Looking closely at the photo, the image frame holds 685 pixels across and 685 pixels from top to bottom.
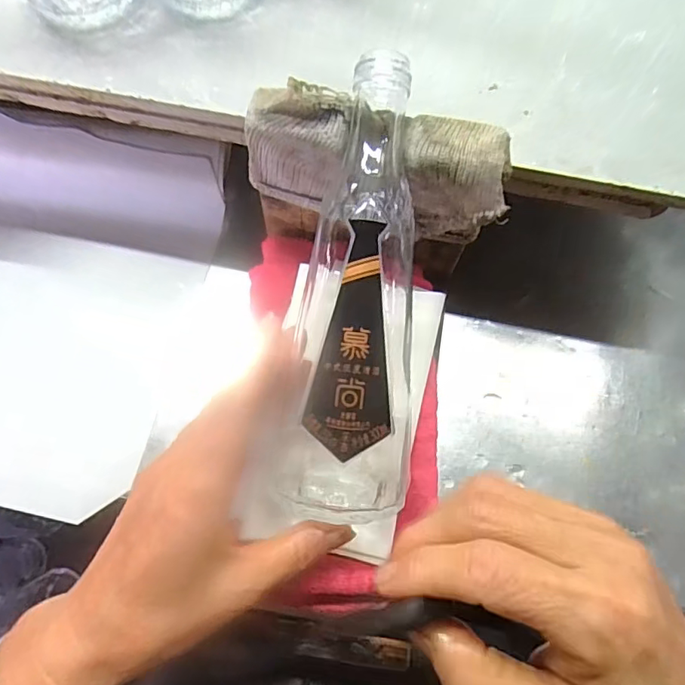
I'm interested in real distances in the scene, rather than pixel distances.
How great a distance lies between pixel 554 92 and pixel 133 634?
0.325m

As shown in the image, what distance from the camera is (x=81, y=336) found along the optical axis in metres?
0.402

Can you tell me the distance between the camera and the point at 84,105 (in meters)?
0.299

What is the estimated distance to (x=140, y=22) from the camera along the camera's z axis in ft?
0.983

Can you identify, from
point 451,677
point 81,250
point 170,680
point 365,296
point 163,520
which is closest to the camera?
point 451,677

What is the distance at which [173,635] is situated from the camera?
210 mm

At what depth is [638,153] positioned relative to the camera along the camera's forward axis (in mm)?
280

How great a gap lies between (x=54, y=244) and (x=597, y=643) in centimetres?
41.0

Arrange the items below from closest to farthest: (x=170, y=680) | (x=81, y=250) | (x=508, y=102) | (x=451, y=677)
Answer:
1. (x=451, y=677)
2. (x=508, y=102)
3. (x=170, y=680)
4. (x=81, y=250)

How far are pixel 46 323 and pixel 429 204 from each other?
0.295 meters

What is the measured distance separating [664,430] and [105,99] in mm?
401

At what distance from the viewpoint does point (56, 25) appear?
0.967 ft

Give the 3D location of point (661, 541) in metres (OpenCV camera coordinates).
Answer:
(0.197, 0.123, 0.331)

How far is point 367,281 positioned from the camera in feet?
0.759

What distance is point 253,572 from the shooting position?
0.725ft

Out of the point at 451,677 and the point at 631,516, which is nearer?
the point at 451,677

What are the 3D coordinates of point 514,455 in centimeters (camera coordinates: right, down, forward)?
(11.2, 7.4, 34.9)

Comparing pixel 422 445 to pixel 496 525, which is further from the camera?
pixel 422 445

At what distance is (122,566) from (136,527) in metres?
0.015

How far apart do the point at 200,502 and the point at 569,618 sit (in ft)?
0.442

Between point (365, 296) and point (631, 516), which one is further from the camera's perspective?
point (631, 516)

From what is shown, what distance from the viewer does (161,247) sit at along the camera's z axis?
1.386ft

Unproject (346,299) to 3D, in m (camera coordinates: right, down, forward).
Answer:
(0.002, -0.019, 0.231)
